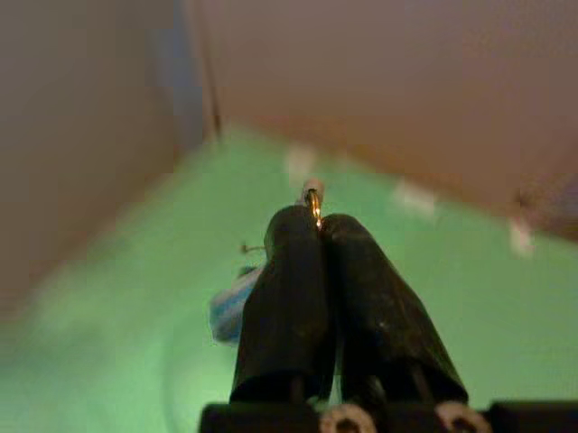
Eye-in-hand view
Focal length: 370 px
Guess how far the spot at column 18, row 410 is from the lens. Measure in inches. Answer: approximately 10.5 inches
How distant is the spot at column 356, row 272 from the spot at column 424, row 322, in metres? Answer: approximately 0.015 metres
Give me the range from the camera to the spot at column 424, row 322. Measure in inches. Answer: approximately 2.6 inches
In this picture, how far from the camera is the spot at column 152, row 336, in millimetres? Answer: approximately 301 millimetres
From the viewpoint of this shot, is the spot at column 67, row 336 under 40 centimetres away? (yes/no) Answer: yes
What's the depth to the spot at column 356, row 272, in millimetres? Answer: approximately 67 millimetres
